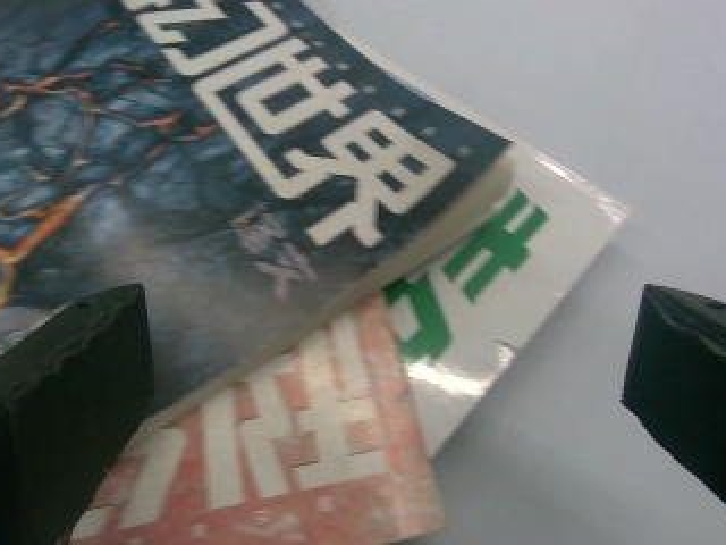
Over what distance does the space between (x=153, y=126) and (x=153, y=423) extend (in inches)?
3.21

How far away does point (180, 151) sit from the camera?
13.1cm

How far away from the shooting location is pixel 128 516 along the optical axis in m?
0.101

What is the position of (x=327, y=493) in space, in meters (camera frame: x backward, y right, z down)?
(-0.104, -0.008, 0.047)

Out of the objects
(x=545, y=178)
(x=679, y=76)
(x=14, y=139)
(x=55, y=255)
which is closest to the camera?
(x=55, y=255)

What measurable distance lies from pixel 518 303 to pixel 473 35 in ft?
0.466

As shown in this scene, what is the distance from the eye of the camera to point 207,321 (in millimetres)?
115

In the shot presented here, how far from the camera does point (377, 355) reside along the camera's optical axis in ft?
0.392

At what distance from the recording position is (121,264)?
105 millimetres

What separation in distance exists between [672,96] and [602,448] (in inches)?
5.87

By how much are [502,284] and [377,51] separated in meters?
0.128

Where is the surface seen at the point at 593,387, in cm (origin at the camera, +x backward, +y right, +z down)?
(-14.2, 6.5, 3.3)

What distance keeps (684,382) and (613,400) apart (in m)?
0.071

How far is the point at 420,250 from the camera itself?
0.133m

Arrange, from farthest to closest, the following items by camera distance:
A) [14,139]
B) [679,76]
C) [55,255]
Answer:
[679,76] → [14,139] → [55,255]

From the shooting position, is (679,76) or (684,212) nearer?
(684,212)

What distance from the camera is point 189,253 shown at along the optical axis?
122 mm

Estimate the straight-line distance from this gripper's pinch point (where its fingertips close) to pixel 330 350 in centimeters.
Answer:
1.9

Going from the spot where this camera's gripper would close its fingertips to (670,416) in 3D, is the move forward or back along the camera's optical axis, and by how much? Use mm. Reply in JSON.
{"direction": "back", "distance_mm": 34}

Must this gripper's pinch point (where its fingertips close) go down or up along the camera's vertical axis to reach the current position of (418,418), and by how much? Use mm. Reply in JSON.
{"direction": "down", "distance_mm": 27}

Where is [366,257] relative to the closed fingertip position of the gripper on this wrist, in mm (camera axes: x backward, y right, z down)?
(-12, -4, -10)

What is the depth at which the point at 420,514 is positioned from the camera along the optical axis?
10.3 cm

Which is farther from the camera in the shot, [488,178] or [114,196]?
[488,178]

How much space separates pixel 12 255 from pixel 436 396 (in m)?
0.102

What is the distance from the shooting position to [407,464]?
0.353ft

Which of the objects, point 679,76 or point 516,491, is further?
point 679,76

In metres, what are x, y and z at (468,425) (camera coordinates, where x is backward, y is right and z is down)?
(-0.136, 0.029, 0.042)
